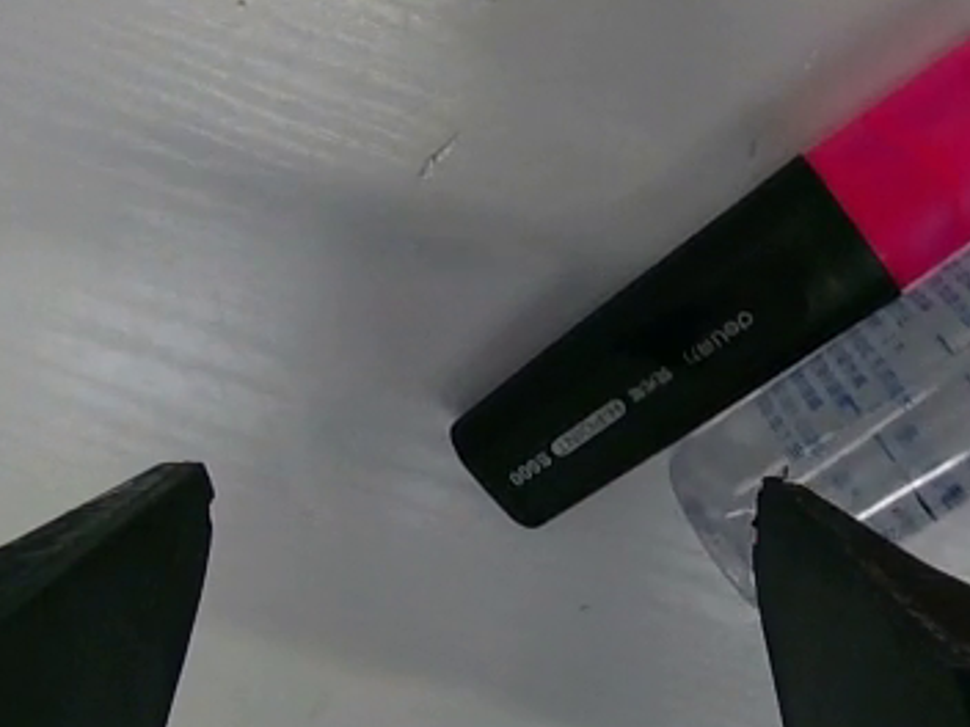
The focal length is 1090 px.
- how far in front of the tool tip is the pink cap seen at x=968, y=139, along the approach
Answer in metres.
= 0.043
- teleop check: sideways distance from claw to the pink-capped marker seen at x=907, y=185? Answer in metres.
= right 0.062
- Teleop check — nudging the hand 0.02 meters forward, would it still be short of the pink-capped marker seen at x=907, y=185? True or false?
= true
